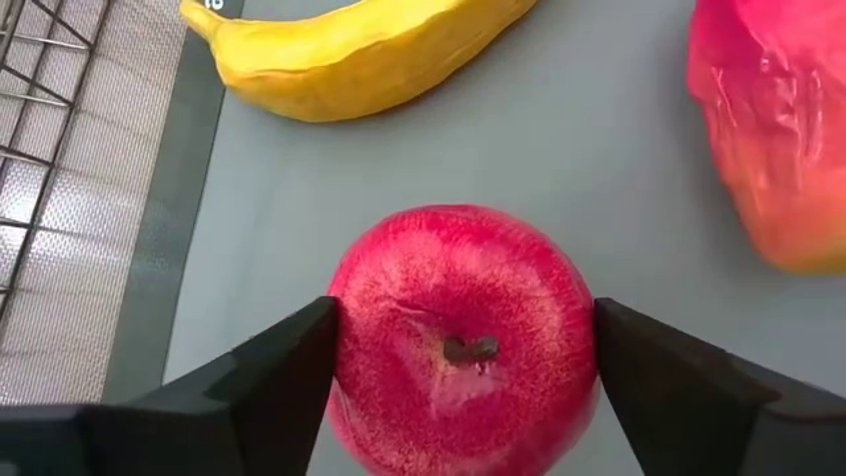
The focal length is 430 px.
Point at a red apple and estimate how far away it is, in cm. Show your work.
Position in the image: (463, 398)
Opposite edges: (340, 340), (592, 340)
Apparent size = 592 - 340 = 252 px
Actual size: about 5.8 cm
Depth = focal length * actual size / apparent size = 430 * 5.8 / 252 = 9.9 cm
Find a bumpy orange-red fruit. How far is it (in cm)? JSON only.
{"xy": [768, 44], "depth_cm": 12.0}
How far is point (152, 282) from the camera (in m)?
0.176
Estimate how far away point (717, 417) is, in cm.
6.6
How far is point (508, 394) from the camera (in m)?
0.093
